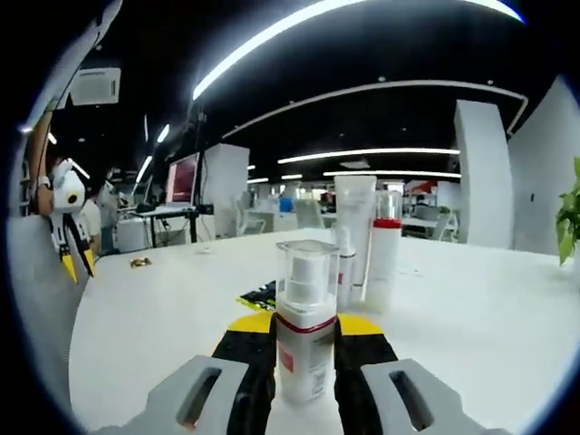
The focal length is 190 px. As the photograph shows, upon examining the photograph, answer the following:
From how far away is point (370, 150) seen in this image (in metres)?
4.353

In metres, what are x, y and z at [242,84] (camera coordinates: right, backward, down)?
(-0.913, -2.243, -2.190)

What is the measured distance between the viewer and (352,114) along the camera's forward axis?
3.040 meters

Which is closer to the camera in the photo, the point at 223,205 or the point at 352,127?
the point at 352,127

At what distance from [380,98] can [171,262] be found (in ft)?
10.772

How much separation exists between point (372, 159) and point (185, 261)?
5.514m

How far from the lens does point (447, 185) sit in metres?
3.993

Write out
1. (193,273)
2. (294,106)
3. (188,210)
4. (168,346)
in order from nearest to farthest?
1. (168,346)
2. (193,273)
3. (188,210)
4. (294,106)

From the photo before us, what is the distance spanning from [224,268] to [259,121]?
399.0 centimetres

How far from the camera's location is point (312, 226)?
2103 mm

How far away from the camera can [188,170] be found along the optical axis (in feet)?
2.439

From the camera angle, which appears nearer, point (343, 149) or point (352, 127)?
point (352, 127)

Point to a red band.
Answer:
[305, 330]

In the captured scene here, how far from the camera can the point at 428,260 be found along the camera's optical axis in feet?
1.561

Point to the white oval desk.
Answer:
[471,309]

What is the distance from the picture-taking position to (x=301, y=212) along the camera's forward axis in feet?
7.204

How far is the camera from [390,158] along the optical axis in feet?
15.612

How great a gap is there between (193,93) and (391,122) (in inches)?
143.19

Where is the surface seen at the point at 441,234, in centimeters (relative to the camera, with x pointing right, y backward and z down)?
(128.4, -142.2, 6.5)
